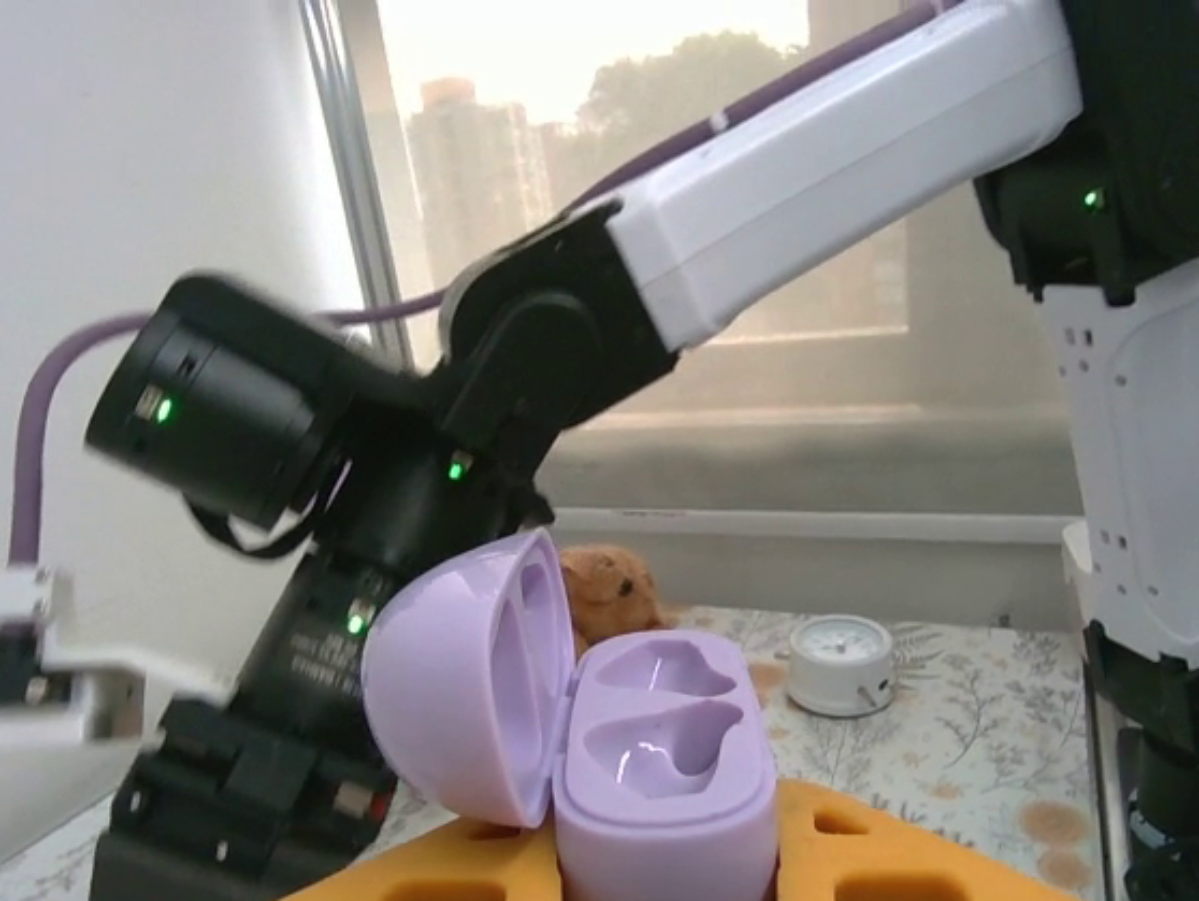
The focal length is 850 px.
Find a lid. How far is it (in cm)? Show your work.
Position in the image: (471, 665)
Edges: (449, 808), (484, 546)
Apparent span = √((484 − 449)² + (808 − 546)²) = 264 px
Physical span ≈ 2.4 cm
Distance from the camera = focal length × physical span ÷ apparent span = 850 × 2.4 ÷ 264 = 7.7 cm
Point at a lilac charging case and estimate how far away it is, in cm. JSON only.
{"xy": [643, 740], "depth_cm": 7.8}
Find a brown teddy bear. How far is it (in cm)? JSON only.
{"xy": [613, 601], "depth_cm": 76.3}
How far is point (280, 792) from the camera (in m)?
0.227
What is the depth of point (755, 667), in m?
0.738
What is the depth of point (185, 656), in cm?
80.0
